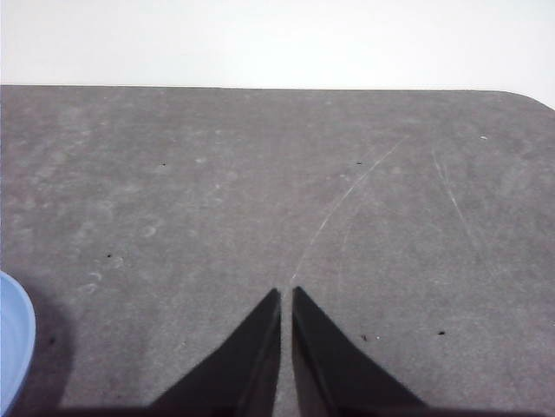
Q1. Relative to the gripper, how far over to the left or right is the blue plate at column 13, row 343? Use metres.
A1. left 0.161

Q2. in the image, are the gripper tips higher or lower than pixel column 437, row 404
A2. higher

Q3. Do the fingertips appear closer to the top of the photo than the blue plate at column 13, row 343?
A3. yes

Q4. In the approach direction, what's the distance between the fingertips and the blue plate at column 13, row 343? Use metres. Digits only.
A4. 0.083

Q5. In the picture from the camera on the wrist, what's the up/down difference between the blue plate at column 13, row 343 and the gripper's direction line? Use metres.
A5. down 0.087

